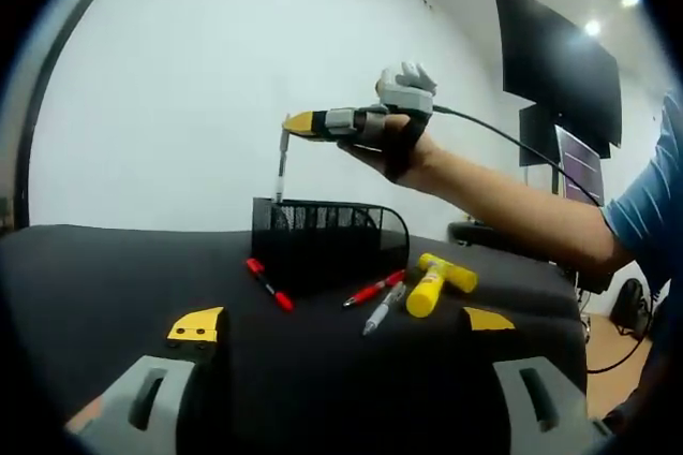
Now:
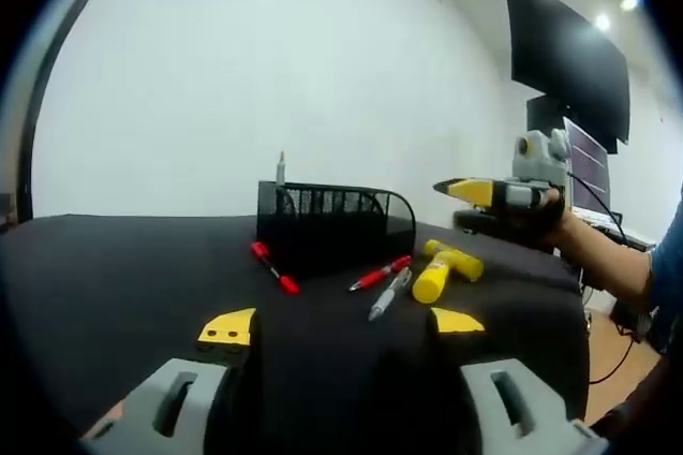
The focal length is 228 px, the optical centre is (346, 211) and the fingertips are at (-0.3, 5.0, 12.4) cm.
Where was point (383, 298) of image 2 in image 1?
[377, 313]
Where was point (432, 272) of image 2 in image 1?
[426, 285]
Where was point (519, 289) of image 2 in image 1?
[514, 300]
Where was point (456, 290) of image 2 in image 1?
[449, 303]
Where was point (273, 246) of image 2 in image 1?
[268, 262]
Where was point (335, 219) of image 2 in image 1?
[328, 234]
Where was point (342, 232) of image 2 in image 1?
[336, 248]
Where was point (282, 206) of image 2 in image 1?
[276, 222]
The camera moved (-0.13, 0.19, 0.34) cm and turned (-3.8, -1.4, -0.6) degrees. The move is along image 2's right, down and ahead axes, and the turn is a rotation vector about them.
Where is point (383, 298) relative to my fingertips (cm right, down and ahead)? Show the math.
Same point in image 1: (377, 313)
Lens distortion: small
Corrected for the turn = (377, 313) rotated by (3.8, 1.4, 0.6) degrees = (381, 296)
Disparity in x = 381 - 383 = -2 px, too small to triangulate
Estimated depth: about 19.5 cm
Right of the camera: about 3.4 cm
Down from the camera: about 7.9 cm
Offset = (right, down, depth) - fingertips = (3.4, 7.9, 19.5) - (-0.3, 5.0, 12.4) = (3.7, 2.9, 7.1) cm
Between the fingers? no
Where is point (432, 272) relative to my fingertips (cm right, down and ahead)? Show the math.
Same point in image 1: (426, 285)
Lens distortion: small
Corrected for the turn = (426, 285) rotated by (3.8, 1.4, 0.6) degrees = (430, 270)
Disparity in x = 430 - 432 = -2 px, too small to triangulate
Estimated depth: about 21.8 cm
Right of the camera: about 8.9 cm
Down from the camera: about 6.3 cm
Offset = (right, down, depth) - fingertips = (8.9, 6.3, 21.8) - (-0.3, 5.0, 12.4) = (9.2, 1.3, 9.4) cm
Between the fingers? no
